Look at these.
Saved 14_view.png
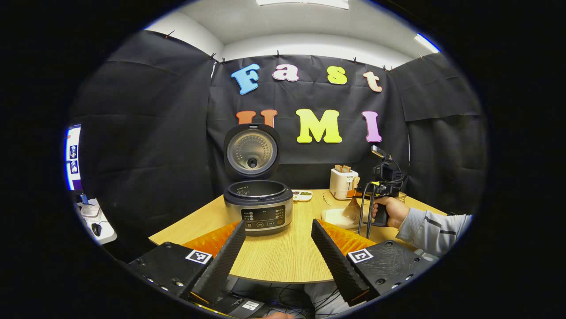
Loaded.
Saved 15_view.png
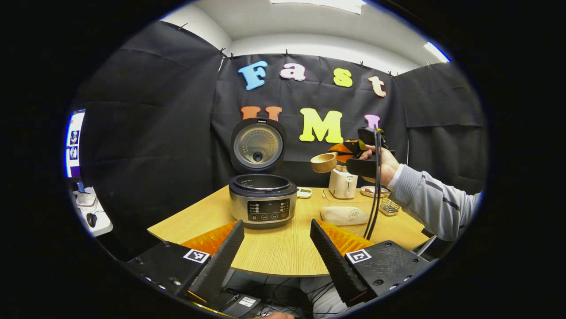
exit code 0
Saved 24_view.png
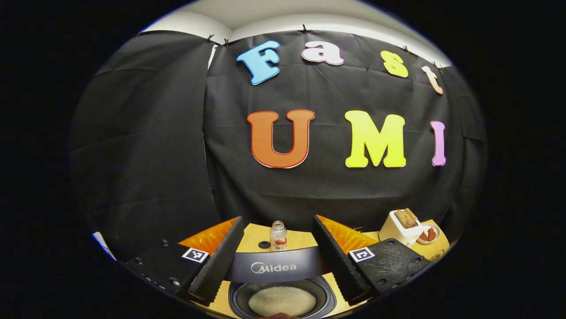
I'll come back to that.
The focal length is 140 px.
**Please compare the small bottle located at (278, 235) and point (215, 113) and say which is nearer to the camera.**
small bottle located at (278, 235)

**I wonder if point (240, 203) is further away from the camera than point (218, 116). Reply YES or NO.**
YES

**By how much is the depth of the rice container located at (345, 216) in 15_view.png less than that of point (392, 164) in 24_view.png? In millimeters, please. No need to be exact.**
85

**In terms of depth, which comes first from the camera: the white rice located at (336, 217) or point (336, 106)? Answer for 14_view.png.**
white rice located at (336, 217)

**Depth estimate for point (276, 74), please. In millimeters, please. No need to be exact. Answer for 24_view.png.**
589

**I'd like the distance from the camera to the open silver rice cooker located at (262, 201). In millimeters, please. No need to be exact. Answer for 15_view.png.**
369

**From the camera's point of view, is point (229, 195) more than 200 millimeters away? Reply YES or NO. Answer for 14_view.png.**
YES

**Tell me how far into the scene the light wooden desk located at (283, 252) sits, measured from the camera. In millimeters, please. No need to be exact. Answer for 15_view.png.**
285

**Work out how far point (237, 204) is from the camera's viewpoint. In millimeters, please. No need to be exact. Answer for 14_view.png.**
344

